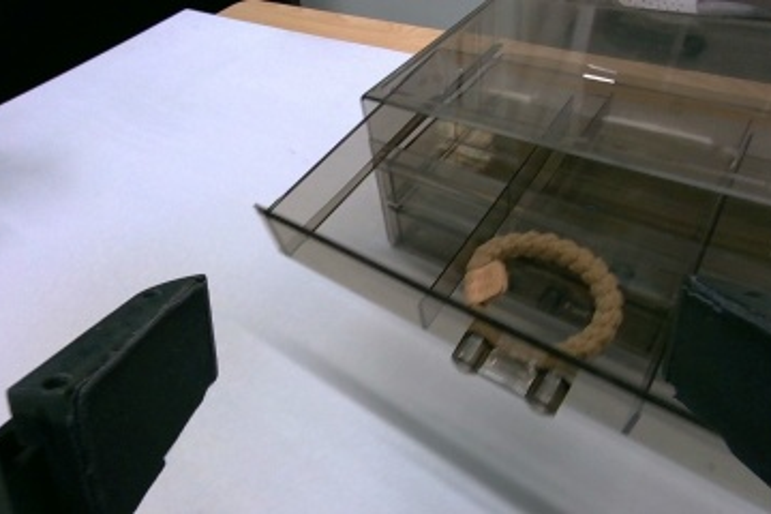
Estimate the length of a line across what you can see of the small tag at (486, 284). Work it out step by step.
True span ≈ 1.3 cm
Opposite edges: (479, 267), (492, 299)
Span in pixels = √((492 - 479)² + (299 - 267)²) = 35 px
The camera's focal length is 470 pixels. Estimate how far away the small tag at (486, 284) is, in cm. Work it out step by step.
Depth = focal length · true span / span in pixels = 470 · 1.3 / 35 = 17.5 cm
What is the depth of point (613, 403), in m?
0.126
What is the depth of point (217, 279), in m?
0.294
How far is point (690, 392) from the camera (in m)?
0.083
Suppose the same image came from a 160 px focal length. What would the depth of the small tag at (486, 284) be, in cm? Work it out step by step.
Depth = focal length · true span / span in pixels = 160 · 1.3 / 35 = 5.9 cm
